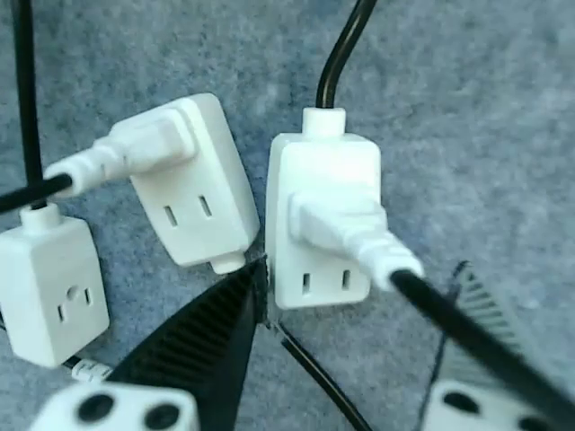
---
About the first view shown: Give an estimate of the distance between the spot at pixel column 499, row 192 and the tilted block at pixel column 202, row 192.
8.6 centimetres

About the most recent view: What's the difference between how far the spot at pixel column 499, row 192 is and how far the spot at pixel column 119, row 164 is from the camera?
3.4 centimetres

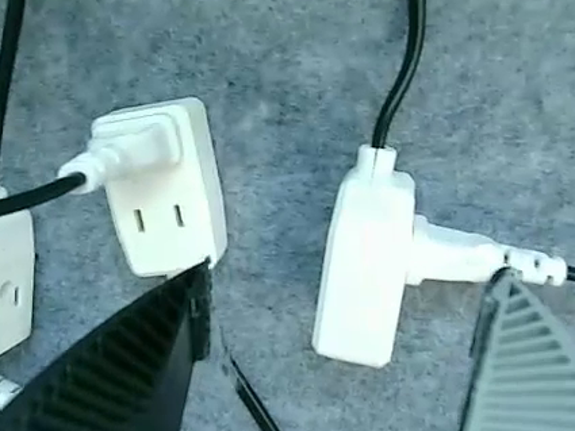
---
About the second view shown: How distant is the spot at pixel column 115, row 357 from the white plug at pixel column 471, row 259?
9.4 centimetres

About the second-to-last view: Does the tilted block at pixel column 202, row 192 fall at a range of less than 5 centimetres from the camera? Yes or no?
no

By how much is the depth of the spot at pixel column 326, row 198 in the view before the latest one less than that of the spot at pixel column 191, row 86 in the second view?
7.2 centimetres

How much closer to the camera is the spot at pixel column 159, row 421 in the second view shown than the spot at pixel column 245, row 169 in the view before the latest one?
3.1 centimetres

